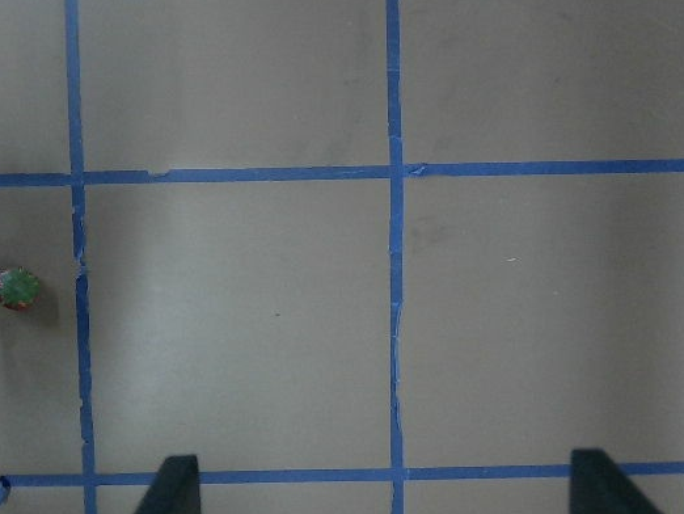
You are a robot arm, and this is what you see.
Q: Measure pixel column 77, row 68 to pixel column 599, row 231, straight line.
(A) 46 inches
(B) 27 inches
(C) 78 inches
(D) 16 inches
A: D
Q: How far does pixel column 457, row 329 sit from pixel column 231, row 158?
(A) 9 inches
(B) 5 inches
A: A
Q: How far is pixel column 212, row 365 from me, looking through this camera?
(A) 7 inches
(B) 19 inches
(C) 13 inches
(D) 9 inches
A: B
Q: How much is the distance from pixel column 434, row 426 to pixel column 4, row 247?
(A) 8 inches
(B) 14 inches
A: B
Q: Say the depth of pixel column 457, row 329.
(A) 12 inches
(B) 19 inches
A: B
Q: Find the depth of pixel column 599, row 231.
(A) 9 inches
(B) 5 inches
(C) 19 inches
(D) 37 inches
A: C
